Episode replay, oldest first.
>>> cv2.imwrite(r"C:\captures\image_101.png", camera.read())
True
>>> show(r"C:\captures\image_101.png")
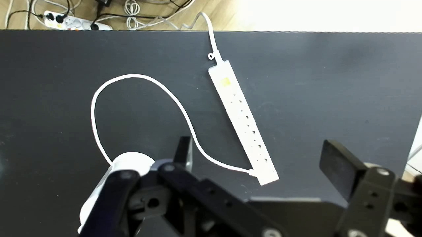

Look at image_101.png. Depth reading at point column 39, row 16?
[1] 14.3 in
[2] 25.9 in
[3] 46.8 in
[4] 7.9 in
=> 3
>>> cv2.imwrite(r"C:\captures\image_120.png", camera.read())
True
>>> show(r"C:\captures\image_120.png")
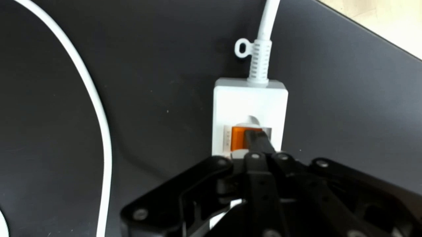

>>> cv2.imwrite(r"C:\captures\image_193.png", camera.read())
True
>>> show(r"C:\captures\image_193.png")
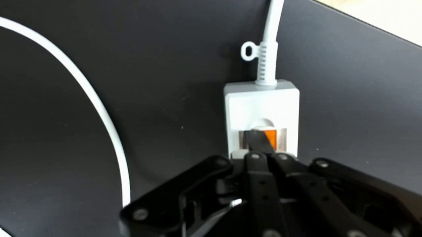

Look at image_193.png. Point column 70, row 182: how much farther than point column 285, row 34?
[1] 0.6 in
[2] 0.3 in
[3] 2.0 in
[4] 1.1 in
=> 3
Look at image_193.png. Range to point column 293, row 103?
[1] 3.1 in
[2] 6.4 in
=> 2
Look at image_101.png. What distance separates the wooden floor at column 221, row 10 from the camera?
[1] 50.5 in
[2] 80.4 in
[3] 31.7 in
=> 1
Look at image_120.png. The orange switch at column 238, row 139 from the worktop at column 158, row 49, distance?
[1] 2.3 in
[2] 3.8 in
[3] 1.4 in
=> 2
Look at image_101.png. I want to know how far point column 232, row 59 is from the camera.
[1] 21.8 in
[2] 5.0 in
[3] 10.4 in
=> 1
